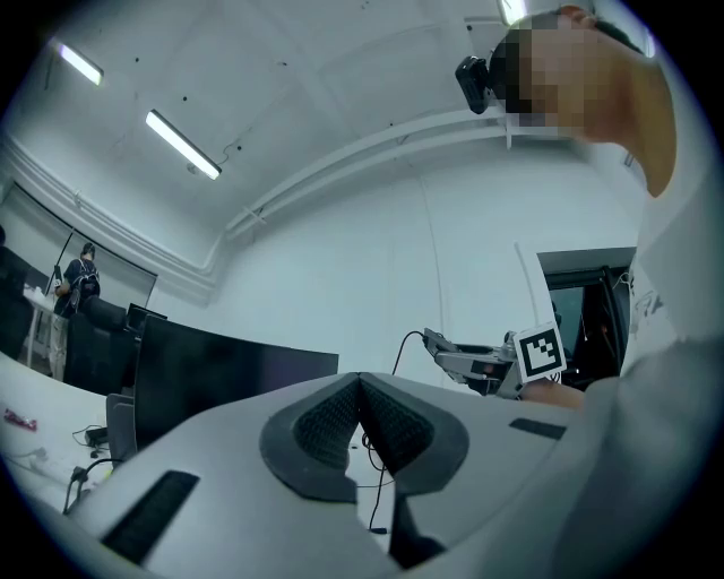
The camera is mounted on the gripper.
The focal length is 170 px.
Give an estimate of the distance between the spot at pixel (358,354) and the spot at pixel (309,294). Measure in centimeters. Around 69.2 centimeters
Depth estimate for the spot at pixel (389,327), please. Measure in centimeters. Around 100.9 centimeters
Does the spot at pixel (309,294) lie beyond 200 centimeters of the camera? No
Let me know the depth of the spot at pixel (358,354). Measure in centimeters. Around 104.0 centimeters
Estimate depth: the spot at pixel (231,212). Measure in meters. Around 2.407 meters
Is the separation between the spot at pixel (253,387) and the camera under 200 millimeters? No
